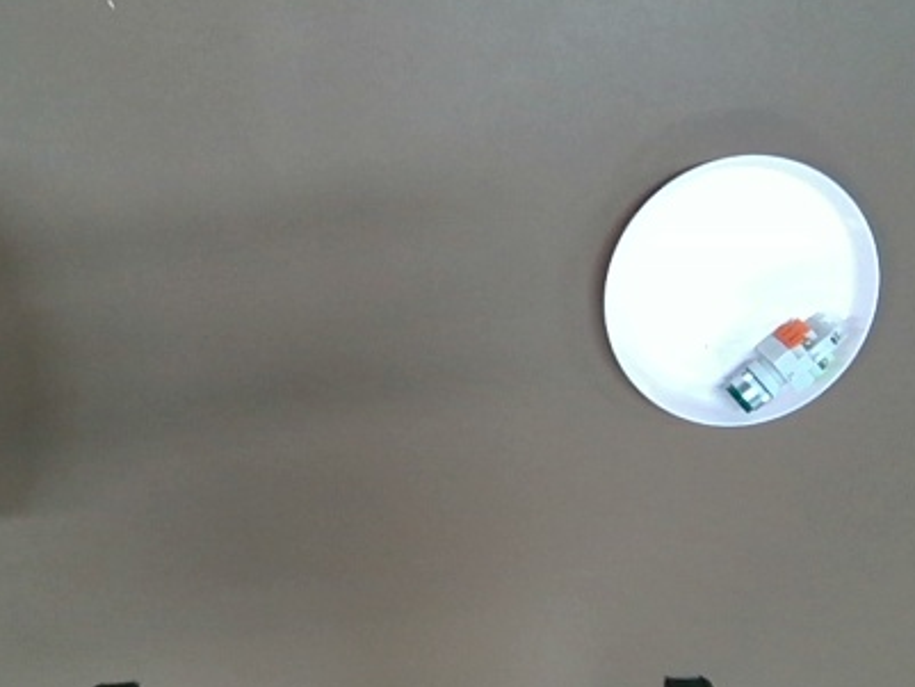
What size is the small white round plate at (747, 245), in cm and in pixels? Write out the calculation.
Real size ≈ 18.5 cm
Edge pixels: (605, 291), (877, 291)
Size in pixels = 877 - 605 = 272 px
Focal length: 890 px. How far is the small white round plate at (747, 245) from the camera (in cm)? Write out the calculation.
Distance from the camera = focal length · real size / size in pixels = 890 · 18.5 / 272 = 60.5 cm
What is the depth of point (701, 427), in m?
0.635
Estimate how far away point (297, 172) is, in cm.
57.5
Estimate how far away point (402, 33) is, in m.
0.551
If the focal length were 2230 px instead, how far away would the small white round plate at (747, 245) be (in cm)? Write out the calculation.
Distance from the camera = focal length · real size / size in pixels = 2230 · 18.5 / 272 = 151.7 cm
